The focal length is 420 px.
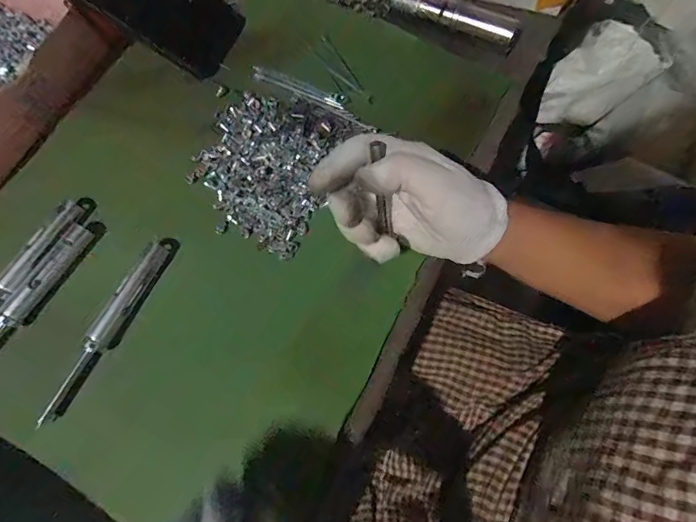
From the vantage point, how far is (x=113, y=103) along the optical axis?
36.9cm

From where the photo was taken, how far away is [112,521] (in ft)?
0.94

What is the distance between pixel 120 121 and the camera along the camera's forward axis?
1.235ft

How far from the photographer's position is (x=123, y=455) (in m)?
0.32

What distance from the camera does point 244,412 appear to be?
1.275 feet

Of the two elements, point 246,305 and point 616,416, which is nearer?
point 616,416

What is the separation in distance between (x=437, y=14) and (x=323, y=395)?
38.1 centimetres

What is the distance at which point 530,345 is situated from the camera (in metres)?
0.42

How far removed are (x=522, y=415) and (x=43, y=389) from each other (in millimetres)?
399

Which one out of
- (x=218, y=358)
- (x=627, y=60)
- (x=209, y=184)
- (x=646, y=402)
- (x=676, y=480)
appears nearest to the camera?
(x=676, y=480)

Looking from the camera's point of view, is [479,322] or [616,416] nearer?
[616,416]

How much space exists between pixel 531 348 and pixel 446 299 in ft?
0.32

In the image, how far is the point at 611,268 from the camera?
0.31 metres

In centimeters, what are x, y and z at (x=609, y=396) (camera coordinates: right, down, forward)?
(15.5, 8.0, 24.6)

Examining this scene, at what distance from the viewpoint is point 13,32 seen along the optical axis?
38.8 centimetres

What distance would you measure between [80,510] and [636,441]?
340 millimetres

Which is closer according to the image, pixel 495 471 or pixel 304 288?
pixel 495 471

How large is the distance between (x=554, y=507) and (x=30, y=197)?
1.500 feet

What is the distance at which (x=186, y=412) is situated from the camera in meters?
0.37

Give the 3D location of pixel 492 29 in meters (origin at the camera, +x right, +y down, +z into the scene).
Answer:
(0.132, -0.211, 0.370)

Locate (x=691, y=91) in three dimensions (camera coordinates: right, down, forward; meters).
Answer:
(0.493, -0.242, 0.581)

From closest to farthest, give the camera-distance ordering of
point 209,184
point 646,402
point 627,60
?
1. point 646,402
2. point 209,184
3. point 627,60

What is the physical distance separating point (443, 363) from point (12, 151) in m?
0.43
